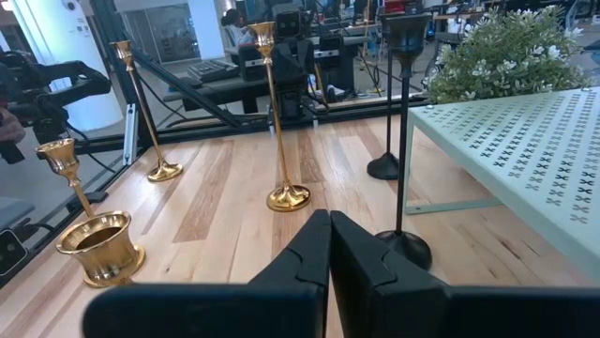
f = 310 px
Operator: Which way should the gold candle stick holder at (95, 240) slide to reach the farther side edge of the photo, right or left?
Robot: Right
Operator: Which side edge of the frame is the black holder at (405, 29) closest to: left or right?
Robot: Right
